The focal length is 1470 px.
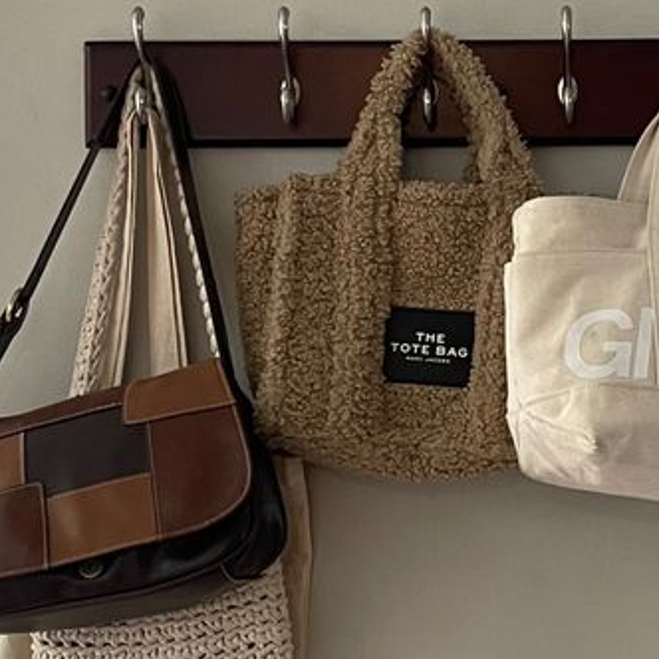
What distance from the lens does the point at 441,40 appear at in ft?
3.97

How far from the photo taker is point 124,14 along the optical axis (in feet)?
4.23

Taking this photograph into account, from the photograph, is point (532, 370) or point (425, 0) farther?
point (425, 0)

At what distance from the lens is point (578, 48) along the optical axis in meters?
1.23

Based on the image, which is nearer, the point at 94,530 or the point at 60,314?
the point at 94,530

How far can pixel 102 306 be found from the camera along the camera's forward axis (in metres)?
1.22

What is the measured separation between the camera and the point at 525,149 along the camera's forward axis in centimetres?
120

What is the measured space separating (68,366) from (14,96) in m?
0.23

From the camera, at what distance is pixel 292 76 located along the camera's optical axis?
1.24m

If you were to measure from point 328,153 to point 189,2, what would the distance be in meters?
0.17

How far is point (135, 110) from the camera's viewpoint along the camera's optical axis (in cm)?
126

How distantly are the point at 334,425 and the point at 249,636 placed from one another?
0.18m

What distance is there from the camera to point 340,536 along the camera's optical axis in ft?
4.08

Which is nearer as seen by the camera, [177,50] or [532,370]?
[532,370]

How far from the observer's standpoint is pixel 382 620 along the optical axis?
123 cm

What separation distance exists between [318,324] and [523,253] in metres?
0.18

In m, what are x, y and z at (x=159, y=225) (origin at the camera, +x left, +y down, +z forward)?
(0.14, -0.09, 1.24)

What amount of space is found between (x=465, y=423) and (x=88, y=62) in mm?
443

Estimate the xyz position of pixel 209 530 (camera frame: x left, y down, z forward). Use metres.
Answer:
(0.09, 0.15, 1.07)

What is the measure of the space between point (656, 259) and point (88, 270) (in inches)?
19.1

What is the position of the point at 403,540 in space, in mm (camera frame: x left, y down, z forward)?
(-63, 179, 1239)
